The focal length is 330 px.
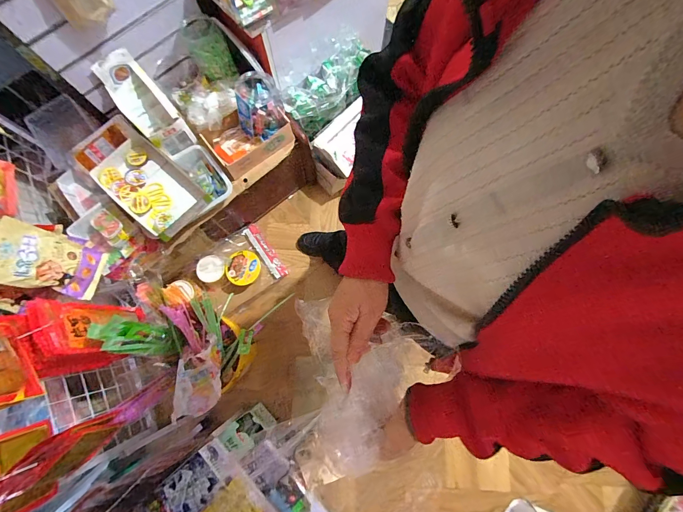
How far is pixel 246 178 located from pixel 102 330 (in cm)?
56.7

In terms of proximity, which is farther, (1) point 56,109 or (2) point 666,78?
(1) point 56,109

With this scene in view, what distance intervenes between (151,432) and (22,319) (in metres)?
0.55

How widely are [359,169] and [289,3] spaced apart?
2.437ft

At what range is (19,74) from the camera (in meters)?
1.05

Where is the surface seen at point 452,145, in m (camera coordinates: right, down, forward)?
(0.077, -0.076, 0.224)

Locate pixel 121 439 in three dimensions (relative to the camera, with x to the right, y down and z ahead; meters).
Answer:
(-0.693, 0.580, 1.026)

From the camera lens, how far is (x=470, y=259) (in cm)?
23.7

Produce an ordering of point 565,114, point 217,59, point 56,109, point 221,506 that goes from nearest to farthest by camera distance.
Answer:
point 565,114
point 221,506
point 217,59
point 56,109

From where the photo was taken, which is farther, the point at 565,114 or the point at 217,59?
the point at 217,59

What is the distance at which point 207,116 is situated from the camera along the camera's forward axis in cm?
96.2

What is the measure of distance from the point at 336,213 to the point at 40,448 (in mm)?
1074

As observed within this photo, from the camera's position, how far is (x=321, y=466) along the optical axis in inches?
41.69

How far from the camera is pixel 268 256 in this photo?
4.241ft

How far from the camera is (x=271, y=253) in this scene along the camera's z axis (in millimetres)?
1302

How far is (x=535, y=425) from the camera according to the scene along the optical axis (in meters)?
0.34

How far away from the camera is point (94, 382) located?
1.04 meters

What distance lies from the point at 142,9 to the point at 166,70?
0.17m

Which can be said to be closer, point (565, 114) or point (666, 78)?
point (666, 78)

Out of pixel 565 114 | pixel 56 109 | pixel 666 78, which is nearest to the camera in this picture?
pixel 666 78

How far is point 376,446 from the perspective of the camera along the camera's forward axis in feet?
1.41

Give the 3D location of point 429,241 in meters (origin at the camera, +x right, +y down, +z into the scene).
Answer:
(0.075, -0.012, 0.277)

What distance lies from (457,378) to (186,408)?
0.79m
